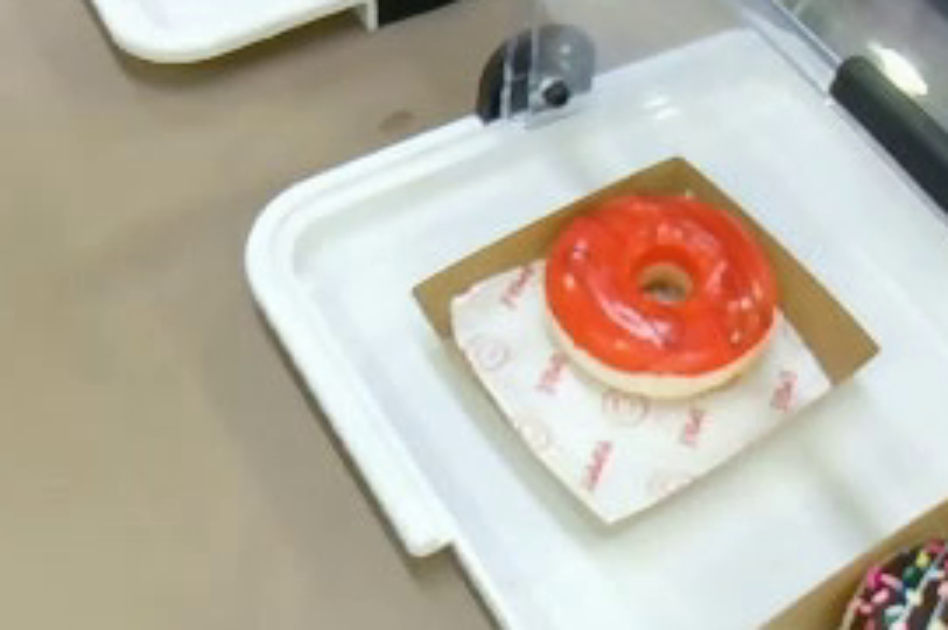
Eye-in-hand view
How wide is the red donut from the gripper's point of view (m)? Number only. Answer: 0.09
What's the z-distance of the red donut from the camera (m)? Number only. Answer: 0.50
